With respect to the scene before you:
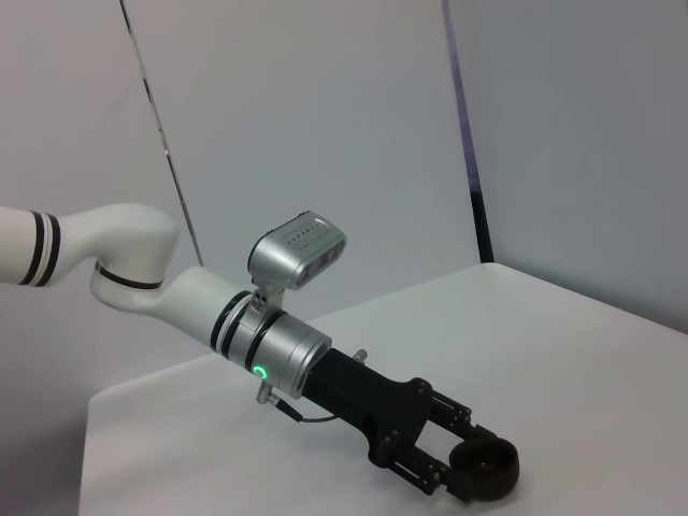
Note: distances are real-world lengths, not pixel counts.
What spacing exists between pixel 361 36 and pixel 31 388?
23.75 inches

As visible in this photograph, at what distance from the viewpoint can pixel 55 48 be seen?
0.73 m

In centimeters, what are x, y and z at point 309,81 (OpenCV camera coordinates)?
(-5.4, -22.8, 83.5)

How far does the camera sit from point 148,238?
522 millimetres

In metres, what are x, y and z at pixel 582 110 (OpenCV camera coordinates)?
(0.252, -0.163, 0.716)

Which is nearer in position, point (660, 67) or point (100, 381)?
point (660, 67)

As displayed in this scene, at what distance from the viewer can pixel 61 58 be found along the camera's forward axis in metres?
0.73

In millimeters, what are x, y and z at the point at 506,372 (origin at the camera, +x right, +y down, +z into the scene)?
(157, 114, 660)

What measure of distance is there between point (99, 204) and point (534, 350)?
0.53 metres

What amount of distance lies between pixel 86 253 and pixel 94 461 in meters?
0.27

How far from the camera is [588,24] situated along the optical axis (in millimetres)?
665

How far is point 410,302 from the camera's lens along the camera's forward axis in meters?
0.90

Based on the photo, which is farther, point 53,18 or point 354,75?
point 354,75

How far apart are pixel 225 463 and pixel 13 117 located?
17.79 inches

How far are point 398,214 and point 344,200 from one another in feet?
0.28

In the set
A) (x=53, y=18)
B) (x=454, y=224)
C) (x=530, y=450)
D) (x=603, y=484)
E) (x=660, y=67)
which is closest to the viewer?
(x=603, y=484)

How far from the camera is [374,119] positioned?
87.8cm

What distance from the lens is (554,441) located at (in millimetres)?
536

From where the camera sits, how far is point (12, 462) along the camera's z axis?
2.678 feet

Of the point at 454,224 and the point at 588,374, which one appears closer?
the point at 588,374

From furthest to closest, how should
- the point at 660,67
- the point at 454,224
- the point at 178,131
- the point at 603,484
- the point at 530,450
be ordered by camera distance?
the point at 454,224 > the point at 178,131 > the point at 660,67 > the point at 530,450 > the point at 603,484

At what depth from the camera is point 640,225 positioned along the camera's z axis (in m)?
0.69

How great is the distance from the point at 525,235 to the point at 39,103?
24.83 inches
